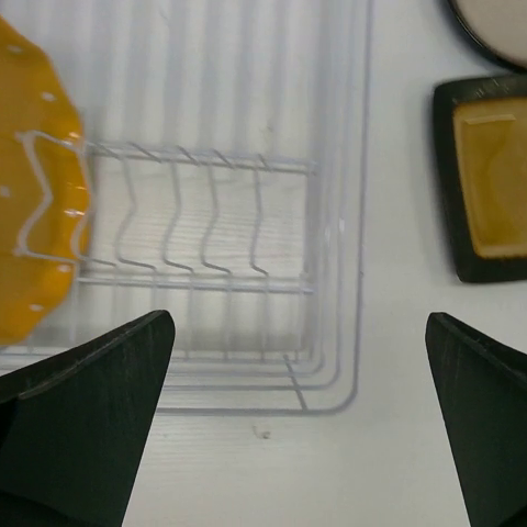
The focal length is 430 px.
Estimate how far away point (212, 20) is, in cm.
38.4
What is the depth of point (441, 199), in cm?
41.6
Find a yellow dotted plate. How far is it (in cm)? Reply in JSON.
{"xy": [12, 181], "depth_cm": 28.4}
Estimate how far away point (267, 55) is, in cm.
39.2
